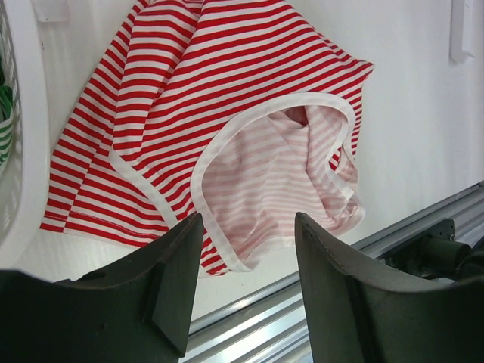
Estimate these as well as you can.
fingertips to the white perforated basket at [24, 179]: 0.121 meters
